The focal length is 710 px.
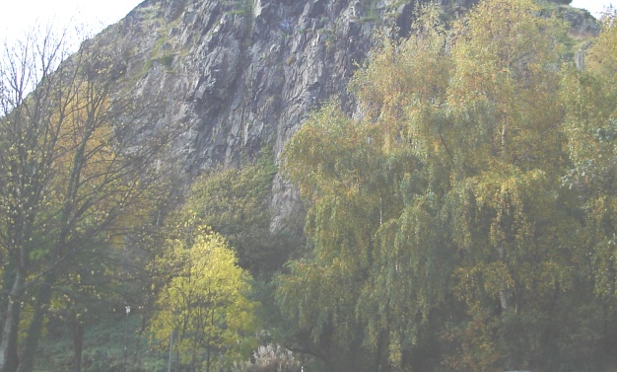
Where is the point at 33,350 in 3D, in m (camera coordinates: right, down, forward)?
(-7.95, 4.74, 20.69)

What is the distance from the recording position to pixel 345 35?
61746 millimetres

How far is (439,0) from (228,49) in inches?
817

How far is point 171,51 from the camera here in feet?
244

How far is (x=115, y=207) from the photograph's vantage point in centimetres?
2070

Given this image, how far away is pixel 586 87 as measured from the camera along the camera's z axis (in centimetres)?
2036

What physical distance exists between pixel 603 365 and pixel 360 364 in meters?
7.80

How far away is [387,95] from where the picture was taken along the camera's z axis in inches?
1017

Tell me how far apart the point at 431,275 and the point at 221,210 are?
29993mm

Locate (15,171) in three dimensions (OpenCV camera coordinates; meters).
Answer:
(-8.20, -0.42, 19.85)

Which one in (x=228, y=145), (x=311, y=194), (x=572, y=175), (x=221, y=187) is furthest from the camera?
(x=228, y=145)

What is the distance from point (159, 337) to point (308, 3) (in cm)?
4630

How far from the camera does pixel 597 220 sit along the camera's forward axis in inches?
785

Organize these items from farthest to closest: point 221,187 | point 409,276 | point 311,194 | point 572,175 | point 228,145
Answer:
point 228,145 > point 221,187 > point 311,194 > point 409,276 > point 572,175

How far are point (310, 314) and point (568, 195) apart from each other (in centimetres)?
882

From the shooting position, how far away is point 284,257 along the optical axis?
45688mm

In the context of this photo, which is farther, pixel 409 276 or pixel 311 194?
pixel 311 194

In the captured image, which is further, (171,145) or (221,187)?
(221,187)

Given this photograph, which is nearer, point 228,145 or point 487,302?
point 487,302

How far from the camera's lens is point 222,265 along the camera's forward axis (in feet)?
93.4

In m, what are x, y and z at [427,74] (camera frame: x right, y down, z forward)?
(4.32, -4.06, 25.56)

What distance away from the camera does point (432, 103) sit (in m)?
22.9

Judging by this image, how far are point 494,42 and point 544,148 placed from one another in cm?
446
